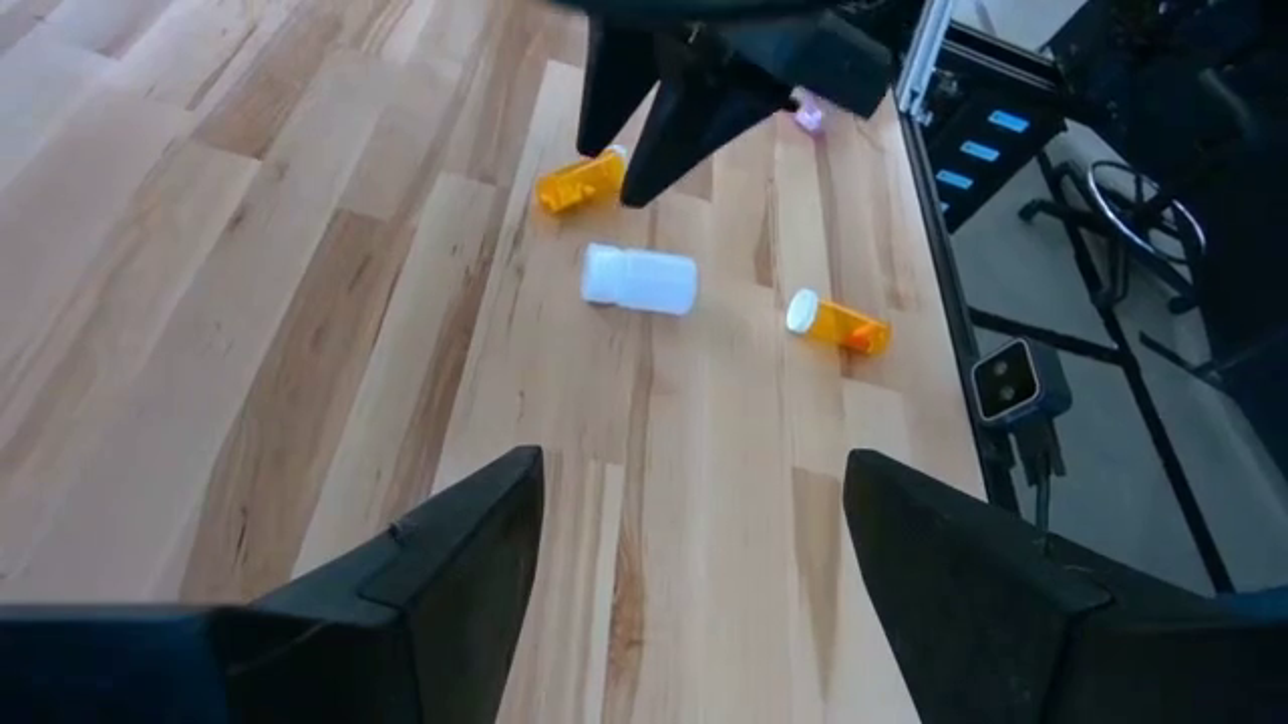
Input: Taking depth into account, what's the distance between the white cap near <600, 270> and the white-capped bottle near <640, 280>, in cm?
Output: 2.3 cm
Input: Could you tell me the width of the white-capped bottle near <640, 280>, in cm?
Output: 3.4 cm
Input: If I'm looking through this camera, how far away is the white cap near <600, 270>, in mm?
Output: 362 mm
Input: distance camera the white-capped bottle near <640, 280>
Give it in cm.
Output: 36.4 cm
